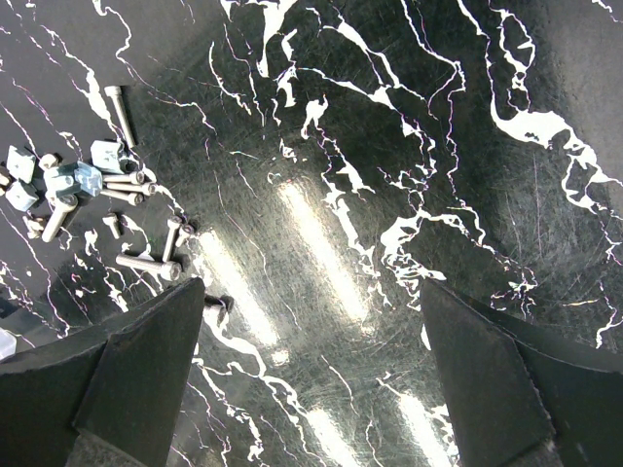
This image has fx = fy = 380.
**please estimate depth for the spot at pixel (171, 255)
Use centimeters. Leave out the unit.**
25.5

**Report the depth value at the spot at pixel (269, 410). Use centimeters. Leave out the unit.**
28.7

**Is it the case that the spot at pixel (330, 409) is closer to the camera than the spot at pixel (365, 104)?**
no

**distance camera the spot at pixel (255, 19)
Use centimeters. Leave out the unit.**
18.6

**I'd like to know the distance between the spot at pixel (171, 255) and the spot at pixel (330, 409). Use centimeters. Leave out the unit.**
15.4

